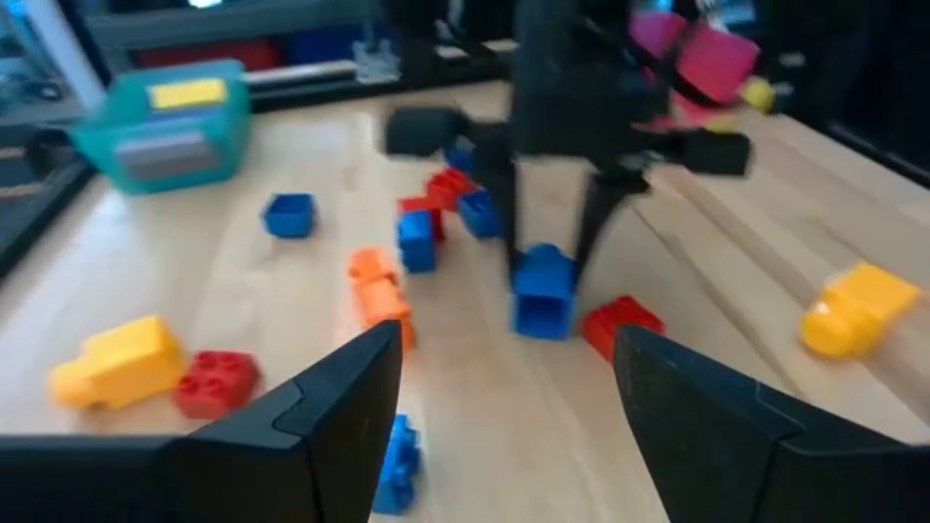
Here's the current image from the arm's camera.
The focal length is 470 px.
Supposing the image were spun a quarter turn four times, would the small blue cube block @ (x=288, y=212) lie to the left or right of the yellow block @ (x=127, y=368)?
1: right 2: left

1: right

Sweeping your gaze from the left side of the picture, which of the small blue cube block @ (x=288, y=212) or the yellow block @ (x=127, y=368) would you notice later?
1: the small blue cube block 2: the yellow block

1: the small blue cube block

If the image is covered over from the bottom upward, is the small blue cube block @ (x=288, y=212) hidden before the yellow block @ (x=127, y=368)?
1: no 2: yes

1: no

If the goal is to get the red block @ (x=214, y=390) farther from the photo's vertical midline, should I tap its left or right side?
1: left 2: right

2: right

